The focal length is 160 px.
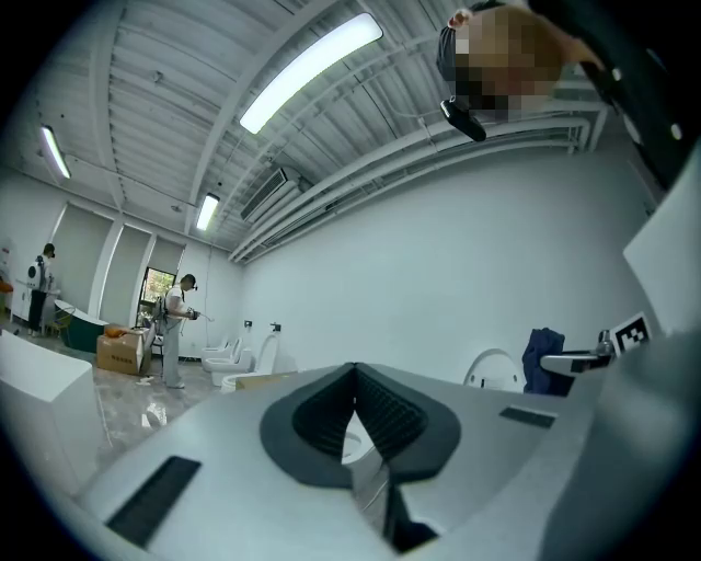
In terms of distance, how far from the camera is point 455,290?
3.481 ft

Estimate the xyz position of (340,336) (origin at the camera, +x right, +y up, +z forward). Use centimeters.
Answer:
(-11.4, -52.1, 154.9)

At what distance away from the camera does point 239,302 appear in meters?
3.46

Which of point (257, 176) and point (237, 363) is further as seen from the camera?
point (237, 363)

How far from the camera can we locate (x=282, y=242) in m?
2.65

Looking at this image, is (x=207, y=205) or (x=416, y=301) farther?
(x=207, y=205)

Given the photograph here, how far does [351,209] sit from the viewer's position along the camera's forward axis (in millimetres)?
1908

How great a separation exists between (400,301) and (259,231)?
2.36 metres

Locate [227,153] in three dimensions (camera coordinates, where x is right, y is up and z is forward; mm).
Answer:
(-1418, 1473, 1333)

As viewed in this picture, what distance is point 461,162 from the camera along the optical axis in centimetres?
118.9

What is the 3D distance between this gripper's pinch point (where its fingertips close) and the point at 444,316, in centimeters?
116.5

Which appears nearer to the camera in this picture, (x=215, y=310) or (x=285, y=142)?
(x=285, y=142)

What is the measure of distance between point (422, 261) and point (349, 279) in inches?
28.15

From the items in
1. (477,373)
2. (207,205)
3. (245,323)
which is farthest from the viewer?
(245,323)

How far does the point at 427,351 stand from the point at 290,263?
84.28 inches

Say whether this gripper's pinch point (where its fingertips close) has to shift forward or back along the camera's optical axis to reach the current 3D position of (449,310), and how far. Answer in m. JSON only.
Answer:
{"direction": "forward", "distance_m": 0.942}

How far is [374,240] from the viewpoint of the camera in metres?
1.59

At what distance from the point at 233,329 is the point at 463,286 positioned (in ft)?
13.95

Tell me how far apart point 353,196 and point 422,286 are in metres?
1.30

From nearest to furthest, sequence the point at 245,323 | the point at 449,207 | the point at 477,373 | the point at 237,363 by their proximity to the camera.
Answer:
the point at 477,373
the point at 449,207
the point at 237,363
the point at 245,323

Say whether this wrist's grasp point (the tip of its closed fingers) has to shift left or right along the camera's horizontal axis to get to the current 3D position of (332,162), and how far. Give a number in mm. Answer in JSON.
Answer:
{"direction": "left", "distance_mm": 226}

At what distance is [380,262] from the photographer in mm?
1483

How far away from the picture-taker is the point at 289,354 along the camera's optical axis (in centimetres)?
194.3

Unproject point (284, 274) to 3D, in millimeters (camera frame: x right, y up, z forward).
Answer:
(-1049, 132, 2462)

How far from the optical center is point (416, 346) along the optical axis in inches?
44.20

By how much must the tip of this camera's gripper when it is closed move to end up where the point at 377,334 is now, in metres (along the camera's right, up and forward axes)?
(0.203, -0.377, 1.221)

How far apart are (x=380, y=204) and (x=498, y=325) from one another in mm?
1518
